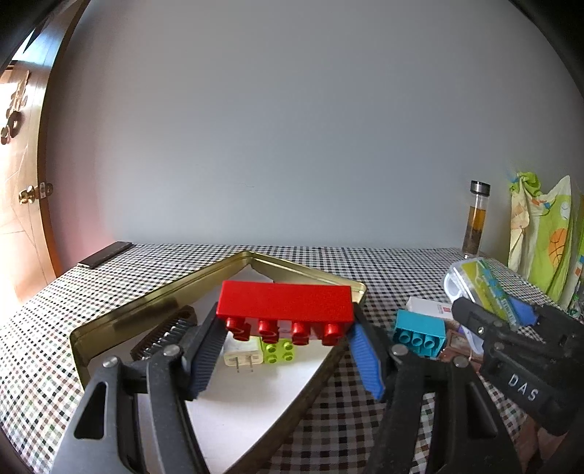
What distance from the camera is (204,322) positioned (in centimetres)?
8.7

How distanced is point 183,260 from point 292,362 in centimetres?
32.1

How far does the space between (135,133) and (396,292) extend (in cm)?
68.2

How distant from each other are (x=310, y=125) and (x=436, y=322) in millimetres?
428

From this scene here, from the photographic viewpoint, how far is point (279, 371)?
0.588 feet

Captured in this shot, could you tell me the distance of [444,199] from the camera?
463 millimetres

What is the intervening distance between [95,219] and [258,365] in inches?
26.84

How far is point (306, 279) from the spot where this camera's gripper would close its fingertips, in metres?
0.163

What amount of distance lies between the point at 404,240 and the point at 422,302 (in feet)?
0.989

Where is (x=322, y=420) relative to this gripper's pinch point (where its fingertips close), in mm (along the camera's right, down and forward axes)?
(29, 100, 3)

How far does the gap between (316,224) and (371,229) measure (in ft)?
0.439

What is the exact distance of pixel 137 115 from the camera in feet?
1.331

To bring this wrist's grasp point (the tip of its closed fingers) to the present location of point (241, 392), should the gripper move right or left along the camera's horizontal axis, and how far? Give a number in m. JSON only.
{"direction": "left", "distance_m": 0.036}

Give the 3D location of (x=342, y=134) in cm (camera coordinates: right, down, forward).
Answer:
(12.3, -24.7, 42.5)

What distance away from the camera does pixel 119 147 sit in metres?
0.434

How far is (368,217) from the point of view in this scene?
1.602 ft

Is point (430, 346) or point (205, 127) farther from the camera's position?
point (205, 127)

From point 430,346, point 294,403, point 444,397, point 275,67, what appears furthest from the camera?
point 275,67

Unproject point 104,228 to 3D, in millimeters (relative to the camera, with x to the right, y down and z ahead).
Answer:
(-555, -61, 512)

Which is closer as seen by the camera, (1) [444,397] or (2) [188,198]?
(1) [444,397]

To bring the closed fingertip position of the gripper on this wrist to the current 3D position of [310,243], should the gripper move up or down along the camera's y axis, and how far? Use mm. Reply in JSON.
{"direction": "up", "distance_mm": 46}

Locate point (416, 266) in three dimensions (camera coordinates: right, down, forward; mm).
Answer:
(273, 38, 407)

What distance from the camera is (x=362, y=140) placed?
428 mm

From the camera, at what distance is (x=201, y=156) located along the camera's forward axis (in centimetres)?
45.0

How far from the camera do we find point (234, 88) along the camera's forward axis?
0.393m

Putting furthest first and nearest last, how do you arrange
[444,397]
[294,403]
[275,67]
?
[275,67] > [294,403] > [444,397]

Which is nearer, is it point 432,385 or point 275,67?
point 432,385
